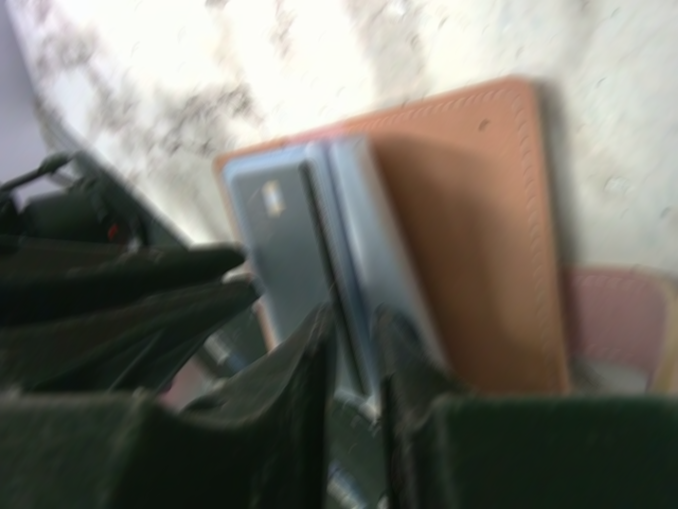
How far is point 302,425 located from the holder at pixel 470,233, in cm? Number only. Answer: 6.1
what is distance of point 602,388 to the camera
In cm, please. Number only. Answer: 10.0
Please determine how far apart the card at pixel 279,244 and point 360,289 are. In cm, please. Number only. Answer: 3.9
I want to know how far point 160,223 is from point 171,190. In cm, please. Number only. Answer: 6.1
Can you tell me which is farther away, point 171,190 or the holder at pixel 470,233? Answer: point 171,190
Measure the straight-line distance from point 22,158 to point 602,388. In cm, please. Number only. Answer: 75.9
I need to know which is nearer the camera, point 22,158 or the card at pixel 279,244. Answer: card at pixel 279,244
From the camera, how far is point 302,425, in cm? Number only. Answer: 7.9
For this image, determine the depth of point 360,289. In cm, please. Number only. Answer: 14.4
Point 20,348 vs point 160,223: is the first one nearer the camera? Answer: Yep
